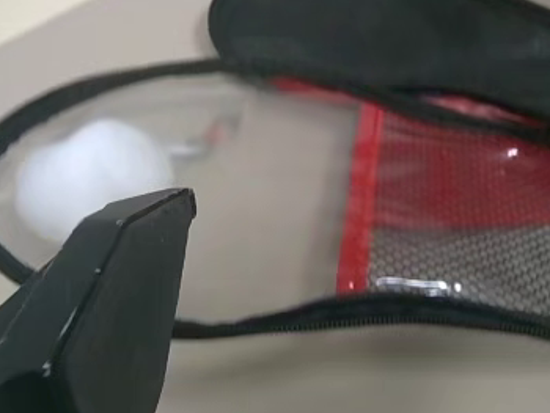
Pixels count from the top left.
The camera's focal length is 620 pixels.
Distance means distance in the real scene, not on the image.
Q: How distant is the spot at 62,288 from the spot at 384,181?
A: 9.1 inches
Q: Given the spot at 390,250 and the spot at 420,123, return the one farther from the camera.
A: the spot at 420,123
Q: How far from the camera would you say the spot at 445,182 is?
A: 11.1 inches
Q: Between the spot at 467,250 and the spot at 62,288, which is nearer the lens?
A: the spot at 62,288
Q: Depth estimate for the spot at 55,361, please.
A: 2.5 inches
Q: Tell me how far it is between the spot at 445,182 and the spot at 55,361.
A: 9.5 inches
